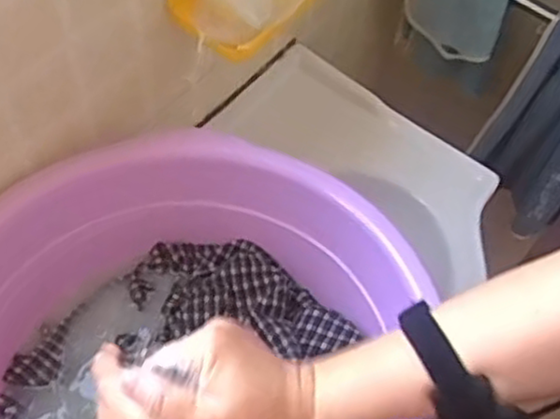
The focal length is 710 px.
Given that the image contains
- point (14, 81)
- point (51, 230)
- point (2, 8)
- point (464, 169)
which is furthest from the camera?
point (464, 169)

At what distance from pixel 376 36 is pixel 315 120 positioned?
29.6 cm

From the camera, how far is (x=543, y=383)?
1.369 feet

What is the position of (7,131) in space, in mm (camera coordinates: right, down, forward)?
(-226, -65, 590)

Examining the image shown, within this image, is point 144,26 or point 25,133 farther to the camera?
point 144,26

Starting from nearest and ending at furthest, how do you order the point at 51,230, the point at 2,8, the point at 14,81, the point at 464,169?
the point at 2,8
the point at 14,81
the point at 51,230
the point at 464,169

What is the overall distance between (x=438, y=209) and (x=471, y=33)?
0.265 metres

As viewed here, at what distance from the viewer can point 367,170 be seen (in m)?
0.852

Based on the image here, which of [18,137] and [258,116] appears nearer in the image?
[18,137]

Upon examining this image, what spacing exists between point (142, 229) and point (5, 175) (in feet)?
0.467

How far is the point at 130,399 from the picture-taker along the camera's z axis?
0.429 metres

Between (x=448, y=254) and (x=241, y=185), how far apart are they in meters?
0.261

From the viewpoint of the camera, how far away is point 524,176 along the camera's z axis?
104.5 cm

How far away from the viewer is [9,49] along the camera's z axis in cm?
54.3

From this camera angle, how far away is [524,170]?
1040mm

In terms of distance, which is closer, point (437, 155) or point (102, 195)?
point (102, 195)

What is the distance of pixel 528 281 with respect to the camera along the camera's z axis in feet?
1.427

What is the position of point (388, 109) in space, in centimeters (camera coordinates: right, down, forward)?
(13.4, -12.4, 88.6)

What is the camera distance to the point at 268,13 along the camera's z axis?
2.152 ft

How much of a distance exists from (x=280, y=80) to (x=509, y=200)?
0.457 m

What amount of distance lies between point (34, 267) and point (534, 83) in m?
0.683

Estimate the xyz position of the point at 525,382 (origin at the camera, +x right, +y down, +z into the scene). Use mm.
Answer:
(142, 100, 417)

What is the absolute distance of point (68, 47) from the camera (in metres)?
0.598
